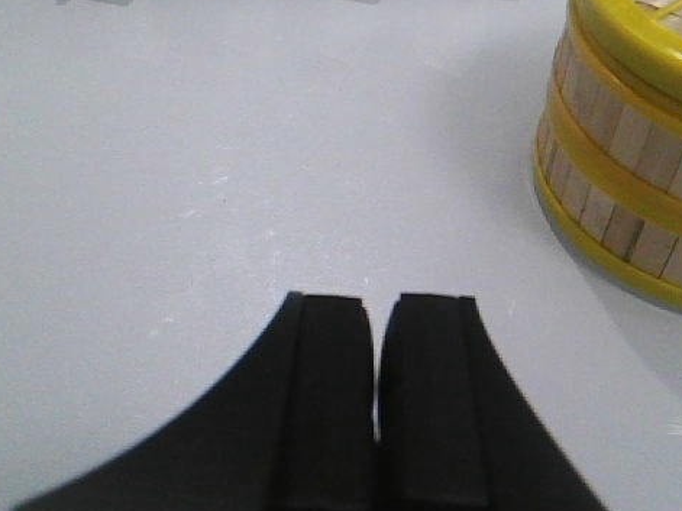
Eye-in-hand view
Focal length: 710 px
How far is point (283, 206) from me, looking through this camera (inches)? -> 17.8 in
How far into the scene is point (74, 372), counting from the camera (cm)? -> 38.4 cm
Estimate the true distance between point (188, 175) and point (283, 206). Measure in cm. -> 6.9 cm
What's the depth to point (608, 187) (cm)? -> 37.3 cm
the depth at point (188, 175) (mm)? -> 471 mm
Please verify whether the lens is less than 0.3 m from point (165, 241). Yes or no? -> no
